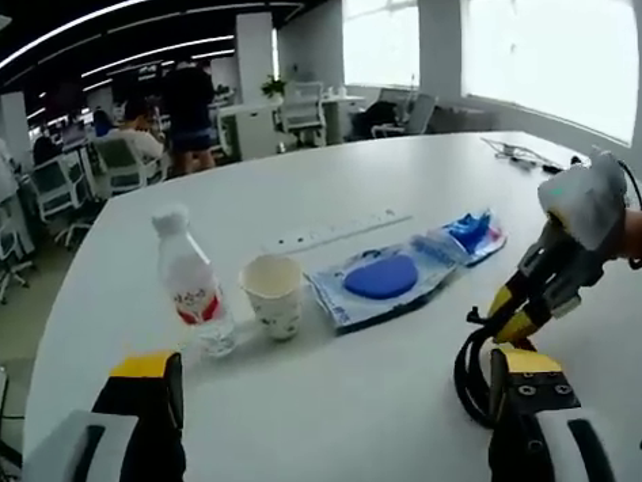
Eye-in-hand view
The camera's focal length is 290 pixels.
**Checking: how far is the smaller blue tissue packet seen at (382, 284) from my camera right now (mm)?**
That's 373 millimeters.

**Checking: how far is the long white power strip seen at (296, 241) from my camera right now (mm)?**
That's 500 millimeters.

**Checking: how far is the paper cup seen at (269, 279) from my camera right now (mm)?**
That's 321 millimeters.

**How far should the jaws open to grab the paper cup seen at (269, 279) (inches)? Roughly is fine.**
2 inches

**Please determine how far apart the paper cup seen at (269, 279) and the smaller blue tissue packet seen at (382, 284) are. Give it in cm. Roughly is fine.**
Looks like 15 centimeters.

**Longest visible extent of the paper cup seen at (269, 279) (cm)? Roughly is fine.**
Looks like 9 centimeters.

